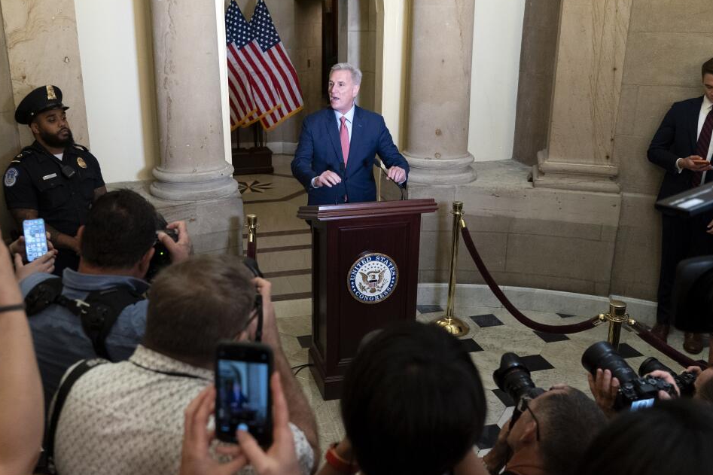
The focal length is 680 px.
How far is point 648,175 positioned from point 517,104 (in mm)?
1376

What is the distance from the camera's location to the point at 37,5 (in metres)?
4.64

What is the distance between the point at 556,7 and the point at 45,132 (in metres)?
4.22

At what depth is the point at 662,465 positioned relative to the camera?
1.10 meters

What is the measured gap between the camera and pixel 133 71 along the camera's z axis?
532 centimetres

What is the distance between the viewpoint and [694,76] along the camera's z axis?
528 cm

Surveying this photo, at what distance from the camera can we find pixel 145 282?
229 centimetres

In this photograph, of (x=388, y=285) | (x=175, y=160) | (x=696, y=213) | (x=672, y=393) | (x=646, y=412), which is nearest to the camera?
(x=646, y=412)

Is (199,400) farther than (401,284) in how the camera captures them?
No

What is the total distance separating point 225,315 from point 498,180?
4.72 m

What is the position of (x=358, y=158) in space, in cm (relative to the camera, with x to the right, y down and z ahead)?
(1, -57, 492)

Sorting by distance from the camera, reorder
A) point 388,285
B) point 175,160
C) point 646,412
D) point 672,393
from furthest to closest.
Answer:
point 175,160
point 388,285
point 672,393
point 646,412

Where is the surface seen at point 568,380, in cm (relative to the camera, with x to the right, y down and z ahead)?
(143, 97, 471)

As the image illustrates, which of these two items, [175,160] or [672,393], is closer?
[672,393]

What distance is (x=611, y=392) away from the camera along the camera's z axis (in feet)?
7.45

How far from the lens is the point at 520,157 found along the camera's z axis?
21.1 feet

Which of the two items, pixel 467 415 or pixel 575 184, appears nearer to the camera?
pixel 467 415

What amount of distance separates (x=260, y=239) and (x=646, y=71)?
3.90 metres

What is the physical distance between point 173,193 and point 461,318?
2.55m

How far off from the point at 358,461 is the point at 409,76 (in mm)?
5045

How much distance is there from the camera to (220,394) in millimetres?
1206

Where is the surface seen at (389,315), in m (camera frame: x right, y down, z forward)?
(0.21, 0.50, 4.40)

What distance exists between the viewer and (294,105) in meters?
9.52
